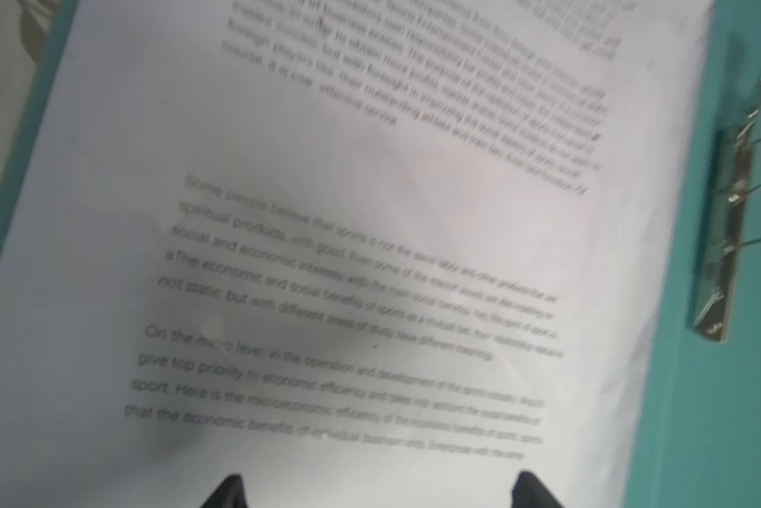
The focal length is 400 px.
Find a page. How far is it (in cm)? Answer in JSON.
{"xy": [331, 267], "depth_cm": 12.3}
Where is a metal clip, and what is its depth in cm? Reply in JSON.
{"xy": [734, 186], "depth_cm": 20.2}
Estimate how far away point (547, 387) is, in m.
0.157
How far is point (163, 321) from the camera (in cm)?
10.6
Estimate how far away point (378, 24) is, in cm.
12.8
